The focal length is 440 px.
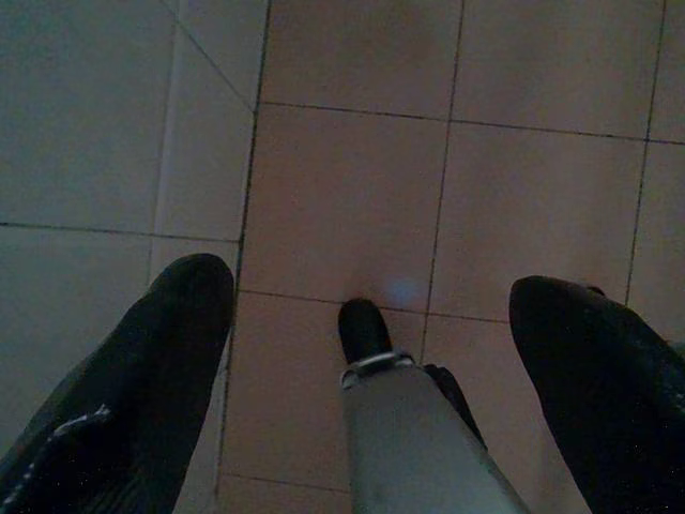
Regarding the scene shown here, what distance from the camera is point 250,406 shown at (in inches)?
26.89

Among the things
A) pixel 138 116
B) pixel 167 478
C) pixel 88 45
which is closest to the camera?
pixel 167 478

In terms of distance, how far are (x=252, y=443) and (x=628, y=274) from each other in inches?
24.50

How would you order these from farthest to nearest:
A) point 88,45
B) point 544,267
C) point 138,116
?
point 544,267
point 138,116
point 88,45

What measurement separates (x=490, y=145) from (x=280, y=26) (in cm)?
36.1

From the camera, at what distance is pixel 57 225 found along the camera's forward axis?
258 mm

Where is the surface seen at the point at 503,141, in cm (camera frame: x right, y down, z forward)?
(23.1, -16.8, 64.3)

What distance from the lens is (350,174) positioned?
2.156 ft

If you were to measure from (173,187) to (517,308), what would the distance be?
14.31 inches

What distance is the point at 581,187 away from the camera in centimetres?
63.7

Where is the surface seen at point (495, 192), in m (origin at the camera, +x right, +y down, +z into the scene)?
(0.219, -0.094, 0.645)

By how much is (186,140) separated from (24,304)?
220mm

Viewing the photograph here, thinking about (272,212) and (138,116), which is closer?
(138,116)

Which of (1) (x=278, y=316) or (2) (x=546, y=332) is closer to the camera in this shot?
(2) (x=546, y=332)

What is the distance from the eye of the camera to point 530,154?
0.64m

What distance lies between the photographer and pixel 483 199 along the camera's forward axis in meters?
0.65

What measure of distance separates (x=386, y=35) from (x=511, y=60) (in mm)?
187

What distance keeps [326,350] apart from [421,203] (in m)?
0.27

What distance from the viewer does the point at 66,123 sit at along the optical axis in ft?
0.84

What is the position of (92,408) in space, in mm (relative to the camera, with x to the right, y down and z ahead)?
(-33, 20, 56)

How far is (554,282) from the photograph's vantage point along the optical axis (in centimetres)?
9.0

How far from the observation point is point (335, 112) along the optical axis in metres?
0.66

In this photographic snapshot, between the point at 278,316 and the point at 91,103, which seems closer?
the point at 91,103
